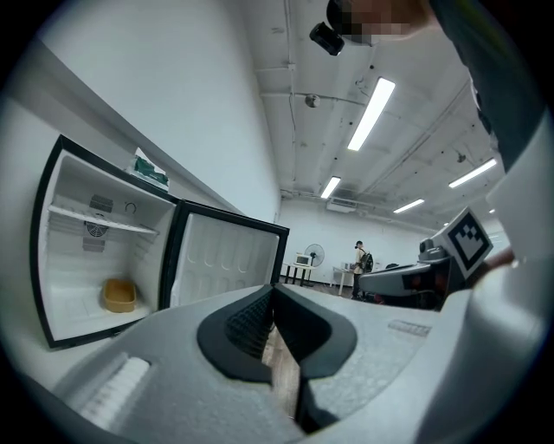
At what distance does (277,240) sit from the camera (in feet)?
1.64

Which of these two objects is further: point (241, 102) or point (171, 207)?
point (241, 102)

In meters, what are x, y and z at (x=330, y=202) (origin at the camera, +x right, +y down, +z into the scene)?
(1.882, -0.619, 4.267)

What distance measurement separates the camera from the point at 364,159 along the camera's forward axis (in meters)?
2.54

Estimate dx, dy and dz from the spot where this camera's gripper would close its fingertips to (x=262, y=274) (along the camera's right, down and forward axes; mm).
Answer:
(-56, 150, 359)

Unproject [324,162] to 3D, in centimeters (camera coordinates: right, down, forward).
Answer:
(119.2, -141.7, 293.4)

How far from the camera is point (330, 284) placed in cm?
409.7

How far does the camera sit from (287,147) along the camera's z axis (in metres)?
2.47

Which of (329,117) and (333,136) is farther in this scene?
(333,136)

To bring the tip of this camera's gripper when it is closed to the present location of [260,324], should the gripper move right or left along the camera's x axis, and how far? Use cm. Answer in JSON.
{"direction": "left", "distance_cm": 1.9}

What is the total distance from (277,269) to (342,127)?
262.3cm

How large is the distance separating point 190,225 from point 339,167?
11.542 ft

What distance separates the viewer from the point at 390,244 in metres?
4.11

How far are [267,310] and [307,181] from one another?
4.11 m

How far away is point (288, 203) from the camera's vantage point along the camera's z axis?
4913 mm

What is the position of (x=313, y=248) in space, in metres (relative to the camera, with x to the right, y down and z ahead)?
(1.336, 0.975, 4.391)

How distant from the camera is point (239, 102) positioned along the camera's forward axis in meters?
1.01

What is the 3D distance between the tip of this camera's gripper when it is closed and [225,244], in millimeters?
382

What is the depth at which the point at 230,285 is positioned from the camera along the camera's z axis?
1.409ft

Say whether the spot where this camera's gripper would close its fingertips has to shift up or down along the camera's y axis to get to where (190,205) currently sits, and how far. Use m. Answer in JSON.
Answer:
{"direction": "up", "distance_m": 0.107}

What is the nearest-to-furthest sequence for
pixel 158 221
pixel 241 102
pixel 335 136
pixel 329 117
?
pixel 158 221, pixel 241 102, pixel 329 117, pixel 335 136

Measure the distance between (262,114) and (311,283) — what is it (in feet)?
15.67

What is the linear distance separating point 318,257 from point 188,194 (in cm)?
432.4

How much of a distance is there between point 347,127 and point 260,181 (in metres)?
1.86

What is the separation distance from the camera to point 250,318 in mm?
73

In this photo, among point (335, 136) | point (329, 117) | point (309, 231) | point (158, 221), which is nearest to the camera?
point (158, 221)

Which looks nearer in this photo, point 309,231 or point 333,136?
point 333,136
